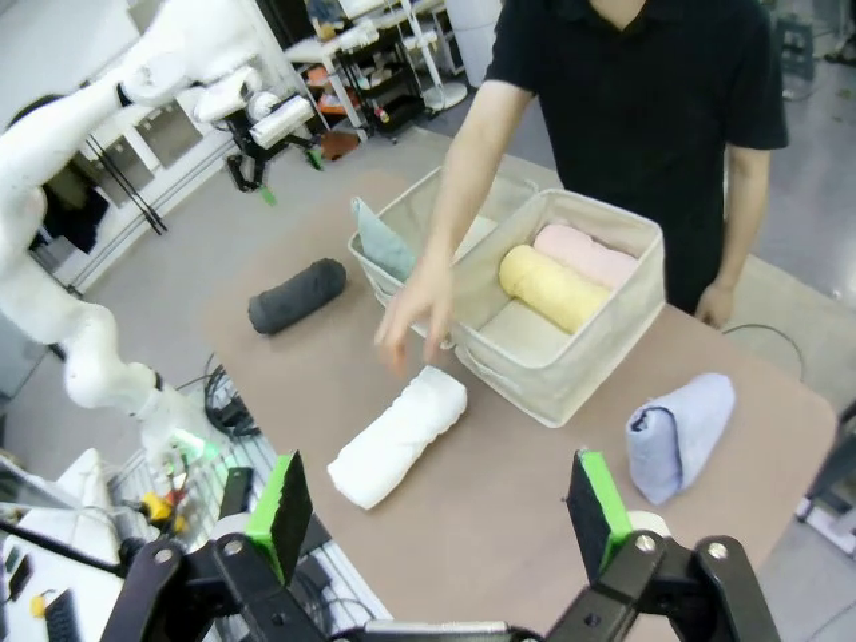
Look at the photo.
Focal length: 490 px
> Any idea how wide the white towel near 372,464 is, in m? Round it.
0.07 m.
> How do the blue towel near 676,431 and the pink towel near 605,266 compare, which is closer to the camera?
The blue towel.
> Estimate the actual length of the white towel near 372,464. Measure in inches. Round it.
8 in.
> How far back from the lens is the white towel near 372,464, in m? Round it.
0.62 m.
